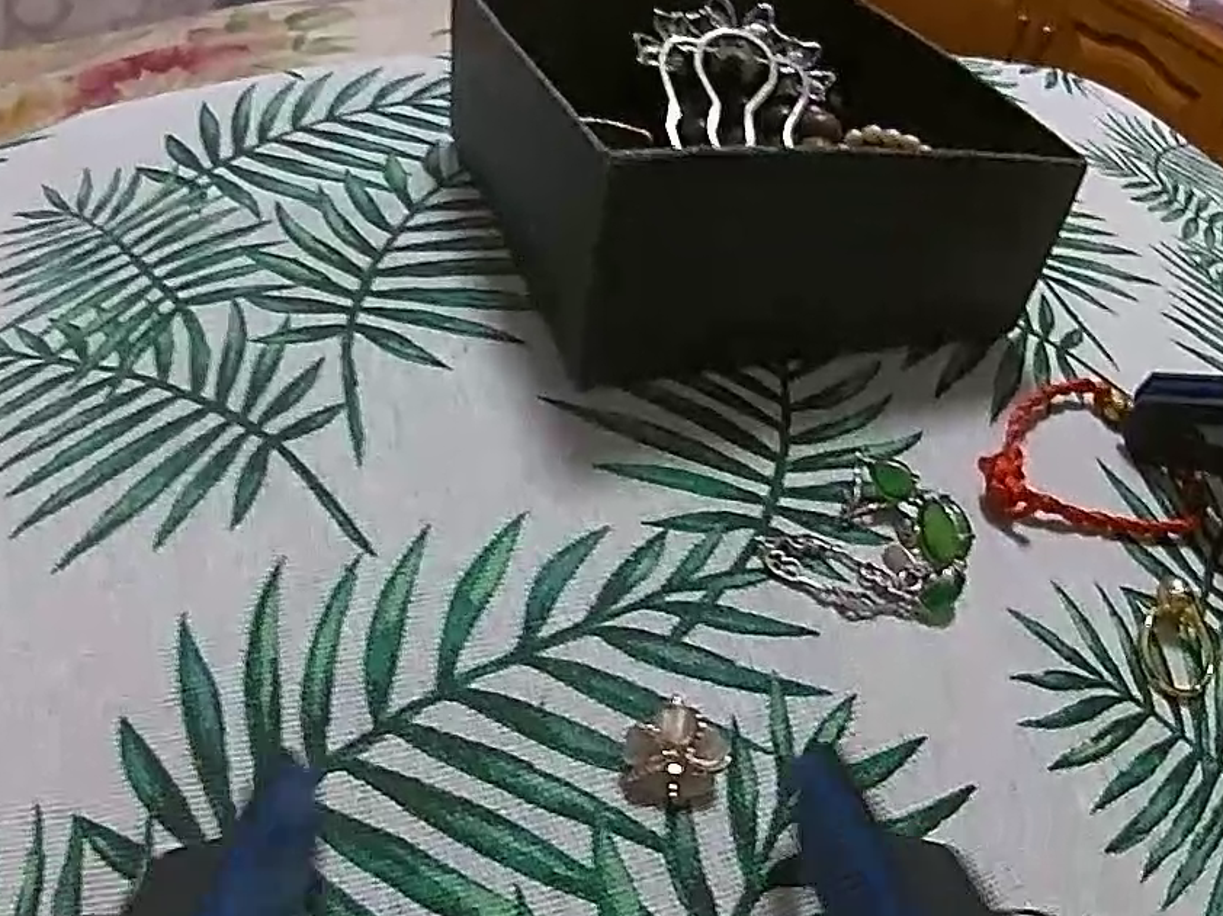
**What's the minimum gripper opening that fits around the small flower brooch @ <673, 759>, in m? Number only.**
0.016

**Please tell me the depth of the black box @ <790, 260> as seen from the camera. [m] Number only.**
0.174

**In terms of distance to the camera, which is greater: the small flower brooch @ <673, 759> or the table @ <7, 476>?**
table

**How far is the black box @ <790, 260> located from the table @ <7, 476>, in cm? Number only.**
17.0

